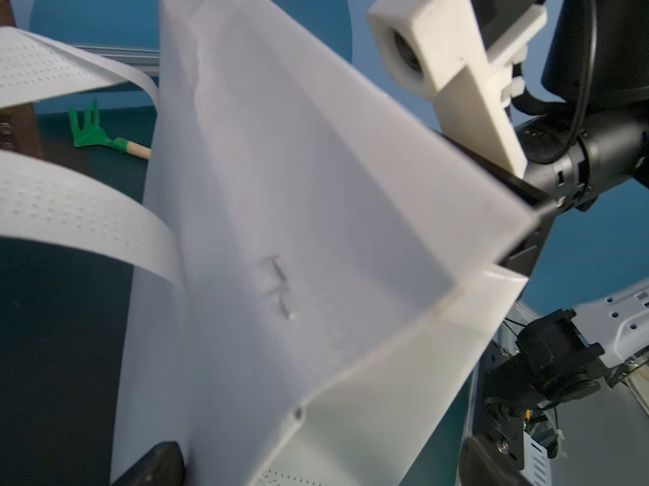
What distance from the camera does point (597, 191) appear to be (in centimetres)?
18.0

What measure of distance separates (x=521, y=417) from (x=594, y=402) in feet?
0.77

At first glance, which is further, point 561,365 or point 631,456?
point 631,456

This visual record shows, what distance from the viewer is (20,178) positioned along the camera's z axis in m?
0.09

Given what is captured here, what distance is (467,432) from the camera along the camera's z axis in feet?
1.23

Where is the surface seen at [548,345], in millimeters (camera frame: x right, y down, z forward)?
(273, 118, 370)

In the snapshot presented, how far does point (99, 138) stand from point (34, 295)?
24.7cm

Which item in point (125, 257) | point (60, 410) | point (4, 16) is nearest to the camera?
point (125, 257)

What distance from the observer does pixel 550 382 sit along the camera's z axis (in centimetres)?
36.2

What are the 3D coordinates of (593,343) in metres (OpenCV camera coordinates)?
(0.306, 0.107, 0.345)

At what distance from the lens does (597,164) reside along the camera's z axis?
17.2 centimetres

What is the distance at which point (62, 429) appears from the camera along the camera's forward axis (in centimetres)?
22.0

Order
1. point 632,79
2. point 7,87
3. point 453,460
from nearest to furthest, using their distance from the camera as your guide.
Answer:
point 7,87 < point 632,79 < point 453,460

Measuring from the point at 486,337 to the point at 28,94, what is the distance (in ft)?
0.69

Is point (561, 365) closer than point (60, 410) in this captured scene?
No

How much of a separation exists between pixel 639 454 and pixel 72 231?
0.78 m

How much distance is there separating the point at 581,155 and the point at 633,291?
11.32 inches

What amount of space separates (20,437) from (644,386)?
963 millimetres

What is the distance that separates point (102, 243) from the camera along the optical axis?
3.59 inches

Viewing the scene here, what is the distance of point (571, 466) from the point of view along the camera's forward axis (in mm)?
407

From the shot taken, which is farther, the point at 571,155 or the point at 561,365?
the point at 561,365

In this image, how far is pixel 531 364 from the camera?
15.04 inches

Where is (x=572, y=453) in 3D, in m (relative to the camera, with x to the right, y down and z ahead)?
(0.356, 0.284, 0.425)
